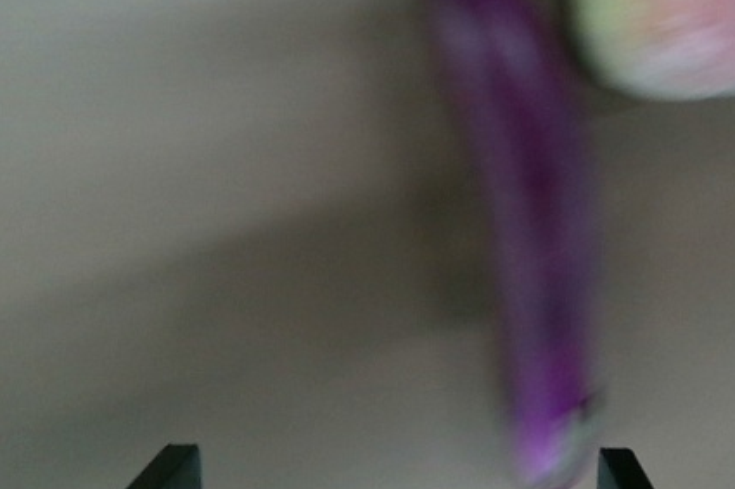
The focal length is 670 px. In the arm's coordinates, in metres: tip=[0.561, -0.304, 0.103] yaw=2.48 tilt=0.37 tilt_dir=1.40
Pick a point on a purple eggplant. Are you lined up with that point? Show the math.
Purple eggplant: pixel (502, 54)
Spot straight below the gripper: (367, 257)
Offset right in the picture: about 0.045 m
Offset up in the picture: about 0.082 m
Picture right, in the arm's axes = (cos(yaw), sin(yaw)) = (cos(2.48), sin(2.48)) = (-0.789, 0.614)
Picture up, in the arm's axes = (-sin(yaw), cos(yaw)) = (-0.614, -0.789)
Move = offset right * picture right + offset up * picture up = 0.045 * (-0.789, 0.614) + 0.082 * (-0.614, -0.789) = (-0.086, -0.037) m
Target = tip + move = (0.561, -0.304) + (-0.086, -0.037) = (0.475, -0.341) m
Length of the move = sqrt((-0.086)^2 + (-0.037)^2) = 0.094 m
Lined up (within 0.02 m)? 0.094 >= 0.02, so no
